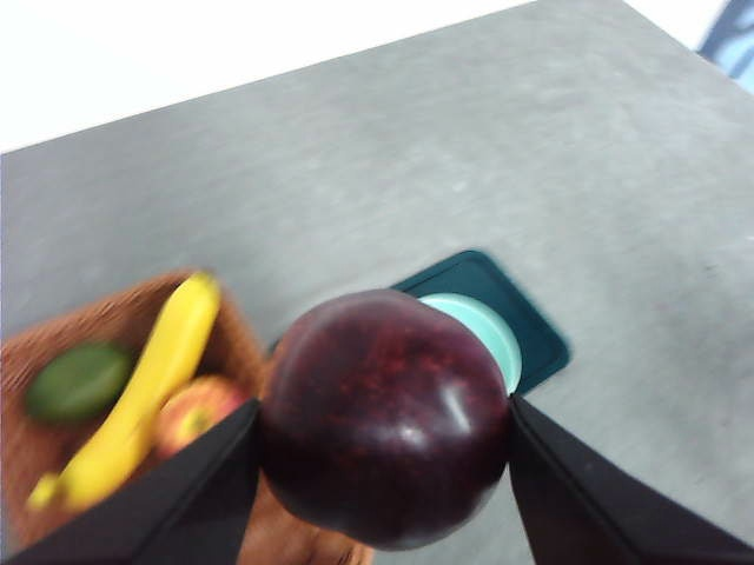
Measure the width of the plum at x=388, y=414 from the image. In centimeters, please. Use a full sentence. Edge to edge, the plum at x=388, y=414 spans 5.1 centimeters.
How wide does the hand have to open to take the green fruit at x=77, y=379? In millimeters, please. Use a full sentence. The true width of the green fruit at x=77, y=379 is 54 millimeters.
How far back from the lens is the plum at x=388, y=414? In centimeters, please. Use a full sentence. The camera is separated from the plum at x=388, y=414 by 9.9 centimeters.
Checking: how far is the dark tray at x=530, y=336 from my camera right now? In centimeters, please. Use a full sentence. Seen from the camera, the dark tray at x=530, y=336 lies at a depth of 54.9 centimeters.
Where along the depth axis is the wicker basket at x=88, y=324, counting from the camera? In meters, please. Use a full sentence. The wicker basket at x=88, y=324 lies at roughly 0.431 meters from the camera.
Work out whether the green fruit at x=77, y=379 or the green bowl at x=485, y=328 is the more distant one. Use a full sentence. Of the two, the green fruit at x=77, y=379 and the green bowl at x=485, y=328, the farther is the green bowl.
